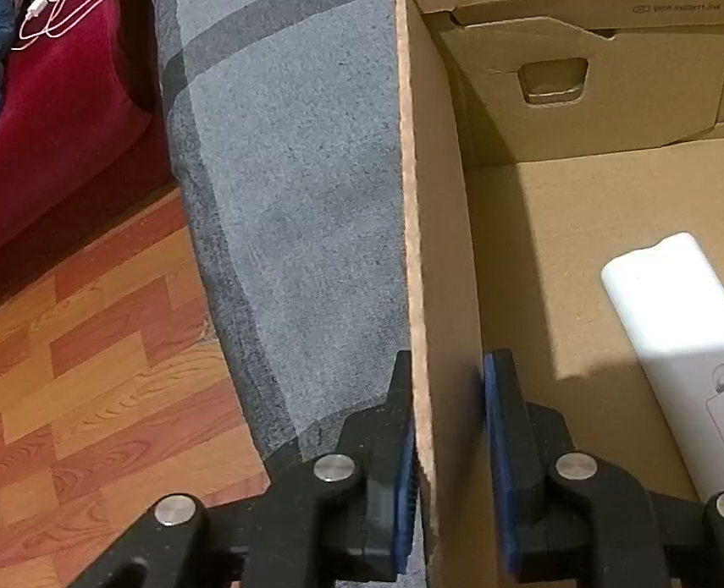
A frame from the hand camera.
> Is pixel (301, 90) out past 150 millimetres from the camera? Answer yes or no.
yes
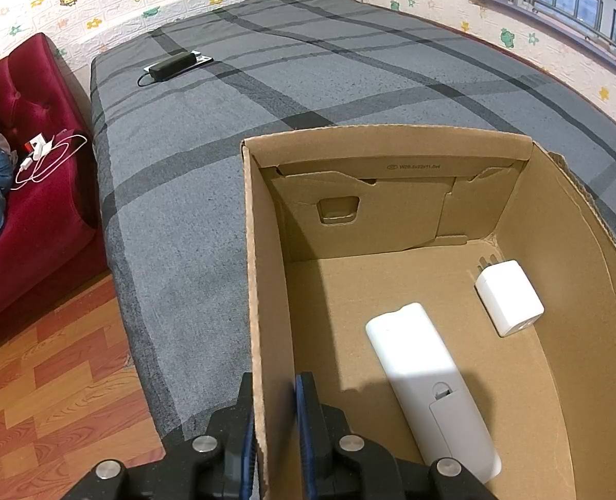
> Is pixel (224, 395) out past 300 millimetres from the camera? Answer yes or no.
no
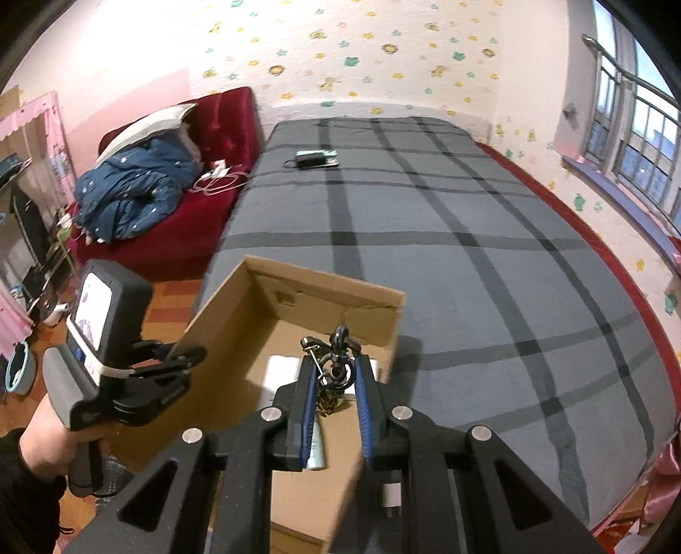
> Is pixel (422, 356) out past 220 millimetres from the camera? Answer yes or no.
yes
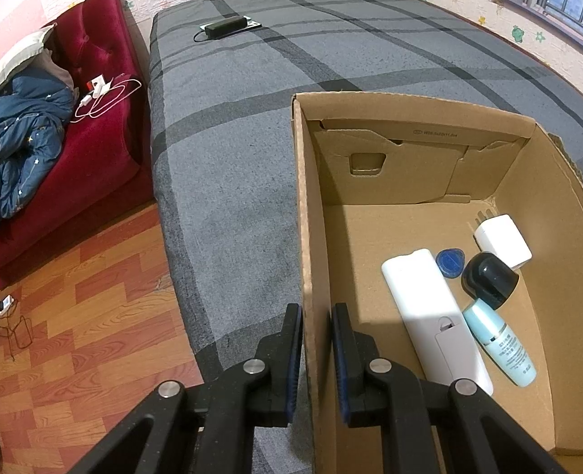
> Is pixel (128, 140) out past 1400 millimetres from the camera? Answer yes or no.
no
